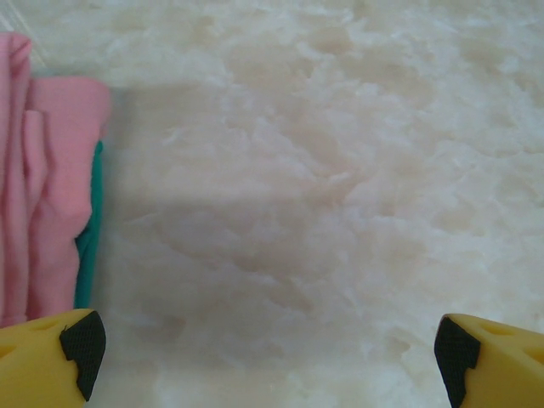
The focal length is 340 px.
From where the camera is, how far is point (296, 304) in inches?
7.34

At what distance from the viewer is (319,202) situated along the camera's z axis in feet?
0.707

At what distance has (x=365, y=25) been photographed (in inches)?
11.64

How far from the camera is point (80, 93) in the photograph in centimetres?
17.8

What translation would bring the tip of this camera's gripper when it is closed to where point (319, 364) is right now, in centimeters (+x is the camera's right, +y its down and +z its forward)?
(2.7, 4.8, 8.0)

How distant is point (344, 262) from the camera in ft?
0.652

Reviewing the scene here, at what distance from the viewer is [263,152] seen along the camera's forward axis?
23.0cm

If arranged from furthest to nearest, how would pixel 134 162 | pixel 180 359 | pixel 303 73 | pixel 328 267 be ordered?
pixel 303 73
pixel 134 162
pixel 328 267
pixel 180 359

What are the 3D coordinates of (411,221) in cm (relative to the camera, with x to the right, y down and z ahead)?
(9.3, 0.9, 21.3)

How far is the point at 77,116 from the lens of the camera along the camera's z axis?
172 millimetres

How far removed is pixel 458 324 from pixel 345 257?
0.115 m

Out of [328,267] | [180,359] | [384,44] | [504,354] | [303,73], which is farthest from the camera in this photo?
[384,44]

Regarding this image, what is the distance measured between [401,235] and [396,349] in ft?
0.221

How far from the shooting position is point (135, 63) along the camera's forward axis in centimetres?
26.1

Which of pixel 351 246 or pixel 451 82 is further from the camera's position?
pixel 451 82

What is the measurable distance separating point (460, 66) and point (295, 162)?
176 millimetres

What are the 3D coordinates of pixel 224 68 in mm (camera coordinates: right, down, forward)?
(-33, -109, 263)

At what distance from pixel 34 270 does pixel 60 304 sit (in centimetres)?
2.0

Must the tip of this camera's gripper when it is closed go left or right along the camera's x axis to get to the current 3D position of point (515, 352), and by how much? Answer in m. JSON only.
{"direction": "right", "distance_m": 0.051}

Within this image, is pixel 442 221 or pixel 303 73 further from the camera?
pixel 303 73

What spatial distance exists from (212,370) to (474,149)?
0.754 feet

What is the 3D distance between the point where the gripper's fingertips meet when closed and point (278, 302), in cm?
9.5

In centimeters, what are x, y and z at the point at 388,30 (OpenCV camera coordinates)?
(10.8, -15.7, 29.4)

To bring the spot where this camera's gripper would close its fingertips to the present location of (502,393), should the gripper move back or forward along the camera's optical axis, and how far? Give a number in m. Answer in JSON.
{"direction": "back", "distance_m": 0.024}

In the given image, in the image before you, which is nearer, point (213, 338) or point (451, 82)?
point (213, 338)

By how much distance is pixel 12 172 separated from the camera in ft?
0.478

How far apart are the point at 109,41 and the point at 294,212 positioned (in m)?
0.210
